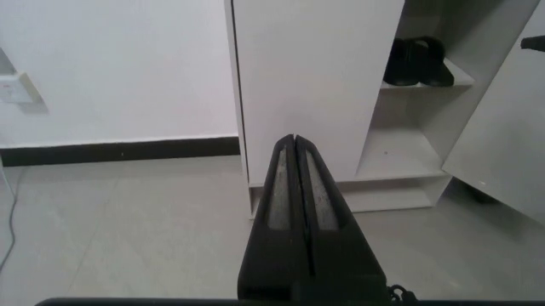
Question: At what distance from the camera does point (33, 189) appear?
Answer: 67.9 cm

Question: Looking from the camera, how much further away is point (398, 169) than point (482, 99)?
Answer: 12.3 cm

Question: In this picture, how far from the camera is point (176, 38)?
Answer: 56.3 cm

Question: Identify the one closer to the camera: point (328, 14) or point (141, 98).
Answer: point (328, 14)

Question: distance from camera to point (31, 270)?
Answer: 54.6 cm

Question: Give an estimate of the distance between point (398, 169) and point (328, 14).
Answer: 36.2 cm

